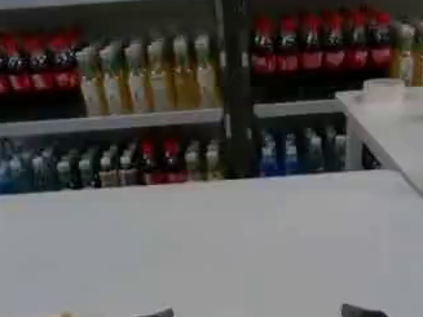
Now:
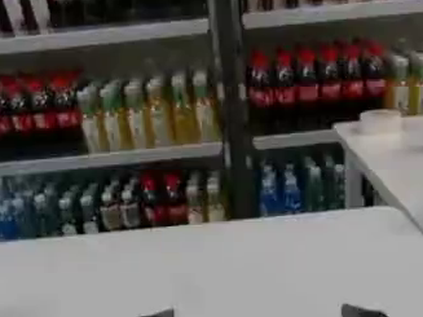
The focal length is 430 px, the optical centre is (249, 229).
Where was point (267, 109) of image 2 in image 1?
[269, 76]
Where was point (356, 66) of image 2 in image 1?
[361, 34]
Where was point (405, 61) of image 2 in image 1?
[411, 30]
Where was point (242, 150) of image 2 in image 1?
[243, 120]
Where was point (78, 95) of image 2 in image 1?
[77, 55]
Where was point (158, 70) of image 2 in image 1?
[159, 33]
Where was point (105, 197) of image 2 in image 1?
[104, 161]
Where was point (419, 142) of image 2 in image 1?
[422, 112]
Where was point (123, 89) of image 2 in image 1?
[123, 51]
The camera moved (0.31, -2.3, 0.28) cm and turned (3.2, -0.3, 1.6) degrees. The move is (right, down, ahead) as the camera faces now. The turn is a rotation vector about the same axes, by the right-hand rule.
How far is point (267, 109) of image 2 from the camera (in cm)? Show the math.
In image 1: (269, 76)
Lens distortion: small
Without the rotation = (269, 76) rotated by (-3.2, 0.3, -1.6) degrees = (267, 102)
Disparity in y = 102 - 109 = -7 px, too small to triangulate
Depth by eye ≈ 135.1 cm
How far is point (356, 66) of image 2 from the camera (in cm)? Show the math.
In image 1: (361, 34)
Lens distortion: small
Without the rotation = (361, 34) rotated by (-3.2, 0.3, -1.6) degrees = (356, 59)
Disparity in y = 59 - 66 = -7 px, too small to triangulate
Depth by eye ≈ 130.9 cm
